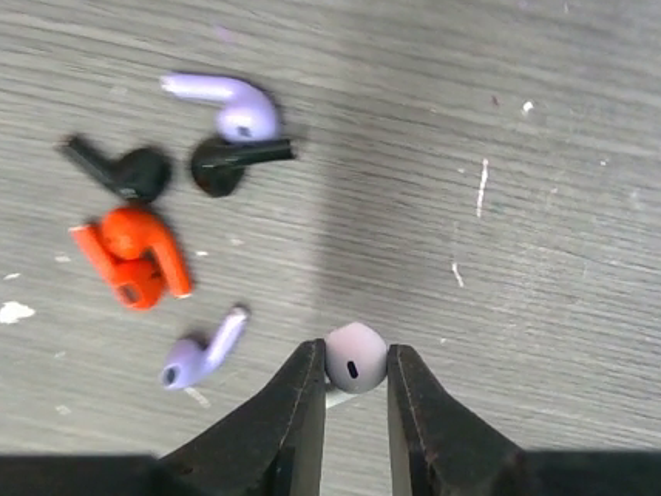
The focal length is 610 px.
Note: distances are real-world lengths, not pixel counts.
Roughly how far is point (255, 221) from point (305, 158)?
0.02 m

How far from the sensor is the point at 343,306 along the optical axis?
187 mm

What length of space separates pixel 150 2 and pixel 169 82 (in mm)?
21

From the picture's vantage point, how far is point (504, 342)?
0.605 ft

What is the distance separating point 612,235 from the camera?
17.1cm

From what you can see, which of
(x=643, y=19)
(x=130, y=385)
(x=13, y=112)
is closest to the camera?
(x=643, y=19)

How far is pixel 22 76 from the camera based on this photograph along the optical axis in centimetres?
17.7

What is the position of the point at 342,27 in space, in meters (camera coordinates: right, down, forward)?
(0.003, -0.058, 0.163)

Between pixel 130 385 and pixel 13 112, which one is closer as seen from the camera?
pixel 13 112

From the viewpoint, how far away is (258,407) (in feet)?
0.33

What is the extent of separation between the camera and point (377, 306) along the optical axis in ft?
0.61

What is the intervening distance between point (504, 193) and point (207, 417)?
121 mm

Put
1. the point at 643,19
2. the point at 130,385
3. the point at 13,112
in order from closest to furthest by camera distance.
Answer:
the point at 643,19
the point at 13,112
the point at 130,385

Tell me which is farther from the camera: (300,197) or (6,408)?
(6,408)

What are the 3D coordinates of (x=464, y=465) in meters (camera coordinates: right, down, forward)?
(0.017, 0.027, 0.072)

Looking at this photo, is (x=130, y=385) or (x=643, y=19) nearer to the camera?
(x=643, y=19)

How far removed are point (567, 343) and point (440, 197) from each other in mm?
61

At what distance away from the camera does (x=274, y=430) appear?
0.292 feet

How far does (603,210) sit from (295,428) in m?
0.12

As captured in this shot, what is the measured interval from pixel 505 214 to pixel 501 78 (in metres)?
0.04

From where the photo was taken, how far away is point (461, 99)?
0.17 meters

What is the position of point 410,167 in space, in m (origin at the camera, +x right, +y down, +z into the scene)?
(0.023, -0.022, 0.172)

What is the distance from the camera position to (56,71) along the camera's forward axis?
0.18 metres
